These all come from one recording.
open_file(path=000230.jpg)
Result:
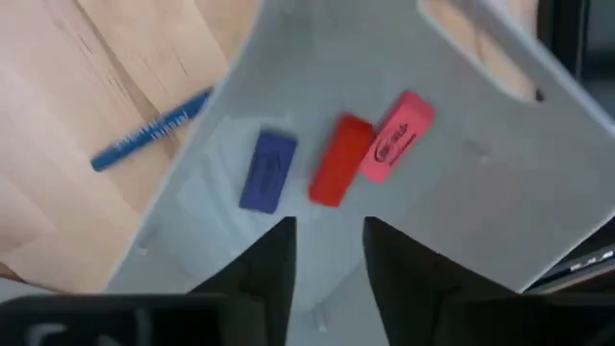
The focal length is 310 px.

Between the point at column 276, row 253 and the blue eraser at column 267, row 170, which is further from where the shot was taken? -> blue eraser at column 267, row 170
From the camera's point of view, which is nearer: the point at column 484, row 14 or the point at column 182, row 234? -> point at column 484, row 14
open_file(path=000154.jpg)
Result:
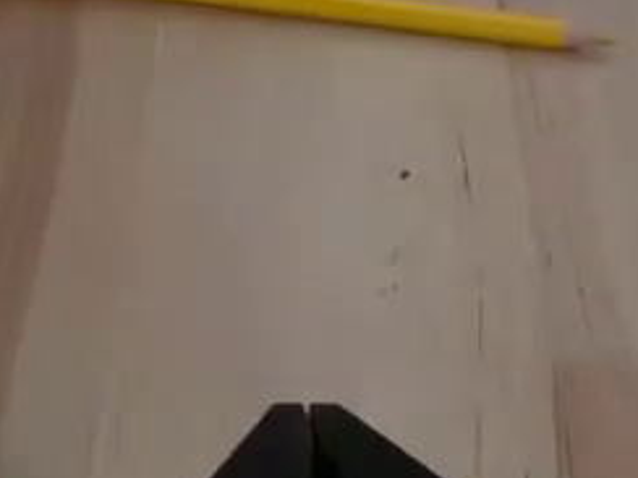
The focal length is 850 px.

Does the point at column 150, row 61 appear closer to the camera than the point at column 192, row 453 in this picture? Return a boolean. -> False
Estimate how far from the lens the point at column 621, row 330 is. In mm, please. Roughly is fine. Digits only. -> 187
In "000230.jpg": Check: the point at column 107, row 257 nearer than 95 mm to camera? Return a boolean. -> False
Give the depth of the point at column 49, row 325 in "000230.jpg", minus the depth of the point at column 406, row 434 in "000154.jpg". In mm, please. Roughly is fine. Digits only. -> -133
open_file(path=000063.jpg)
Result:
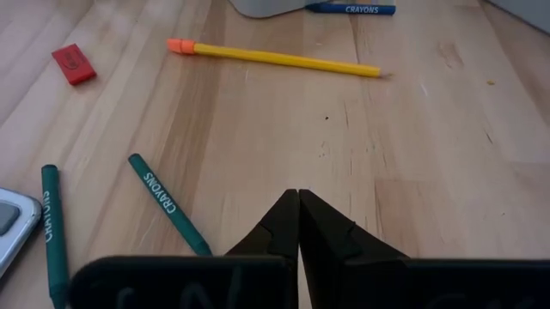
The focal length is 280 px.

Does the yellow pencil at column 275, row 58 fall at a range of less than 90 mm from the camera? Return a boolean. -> False
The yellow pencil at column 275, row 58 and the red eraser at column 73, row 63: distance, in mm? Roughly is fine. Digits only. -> 160
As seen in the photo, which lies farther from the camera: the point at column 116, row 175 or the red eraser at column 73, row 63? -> red eraser at column 73, row 63
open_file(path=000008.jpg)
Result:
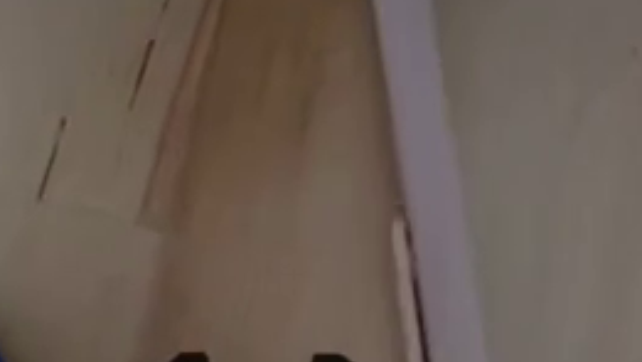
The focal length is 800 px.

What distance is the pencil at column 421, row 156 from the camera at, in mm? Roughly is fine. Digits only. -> 143
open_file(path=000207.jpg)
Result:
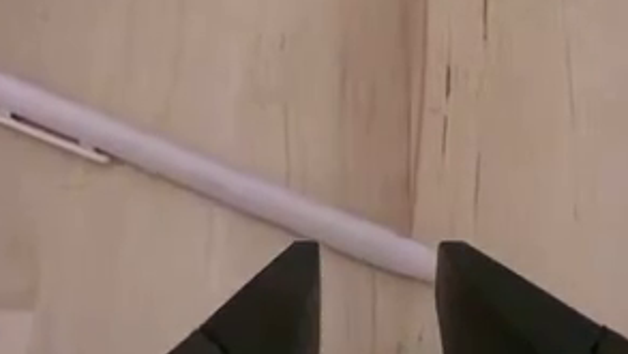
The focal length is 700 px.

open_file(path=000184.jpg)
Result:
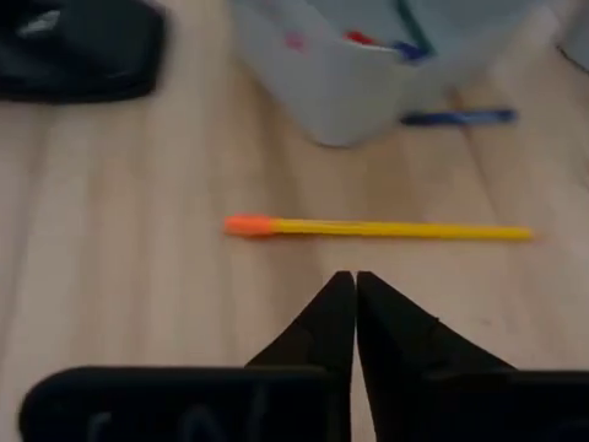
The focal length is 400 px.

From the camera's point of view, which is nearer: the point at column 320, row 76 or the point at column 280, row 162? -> point at column 320, row 76
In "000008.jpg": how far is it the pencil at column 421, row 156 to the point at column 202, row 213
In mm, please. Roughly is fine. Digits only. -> 40
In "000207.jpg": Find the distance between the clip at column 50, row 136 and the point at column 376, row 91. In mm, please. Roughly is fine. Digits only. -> 89
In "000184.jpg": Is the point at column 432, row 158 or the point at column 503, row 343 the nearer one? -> point at column 503, row 343
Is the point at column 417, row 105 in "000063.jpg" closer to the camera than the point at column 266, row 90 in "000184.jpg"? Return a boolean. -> True
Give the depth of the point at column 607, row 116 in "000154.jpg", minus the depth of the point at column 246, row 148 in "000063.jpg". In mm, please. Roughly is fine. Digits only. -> 36
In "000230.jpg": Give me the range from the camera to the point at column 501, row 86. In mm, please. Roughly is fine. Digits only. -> 171
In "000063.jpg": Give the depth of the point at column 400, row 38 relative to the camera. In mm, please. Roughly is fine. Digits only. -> 255
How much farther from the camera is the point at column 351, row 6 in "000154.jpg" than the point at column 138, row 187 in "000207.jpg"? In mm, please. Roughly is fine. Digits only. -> 49
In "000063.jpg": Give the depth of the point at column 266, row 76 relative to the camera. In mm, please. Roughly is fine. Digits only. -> 224
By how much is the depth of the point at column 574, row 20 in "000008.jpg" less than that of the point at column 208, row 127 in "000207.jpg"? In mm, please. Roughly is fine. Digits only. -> 30
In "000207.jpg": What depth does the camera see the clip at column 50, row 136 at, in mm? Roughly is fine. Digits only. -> 189
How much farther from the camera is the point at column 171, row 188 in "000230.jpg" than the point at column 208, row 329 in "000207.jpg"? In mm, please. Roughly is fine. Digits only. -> 104
